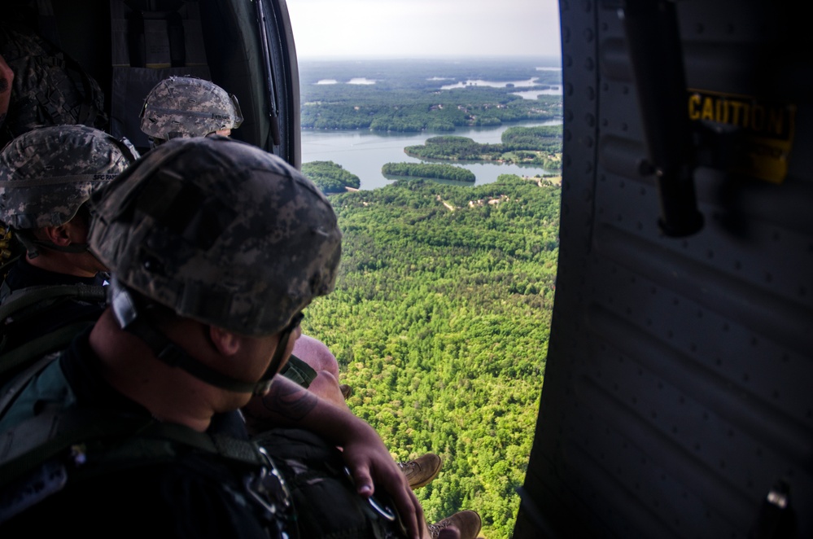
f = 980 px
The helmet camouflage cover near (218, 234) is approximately 286 mm in width.
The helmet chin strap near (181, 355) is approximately 19 mm in width.
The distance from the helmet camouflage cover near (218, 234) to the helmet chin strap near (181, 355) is 140 mm.
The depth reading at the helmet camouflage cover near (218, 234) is 1090 mm.
